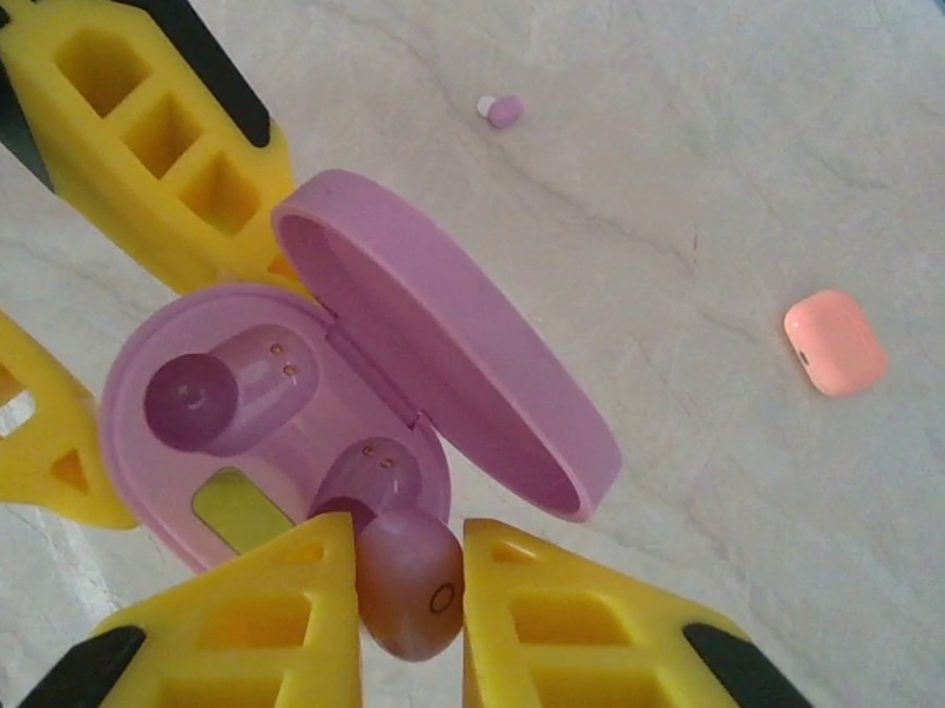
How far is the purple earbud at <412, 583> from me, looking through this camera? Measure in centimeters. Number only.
8.1
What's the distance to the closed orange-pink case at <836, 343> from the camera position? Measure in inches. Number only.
14.9
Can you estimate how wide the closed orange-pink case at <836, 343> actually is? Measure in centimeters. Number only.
4.6
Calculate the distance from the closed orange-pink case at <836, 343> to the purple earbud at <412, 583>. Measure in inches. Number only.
15.4
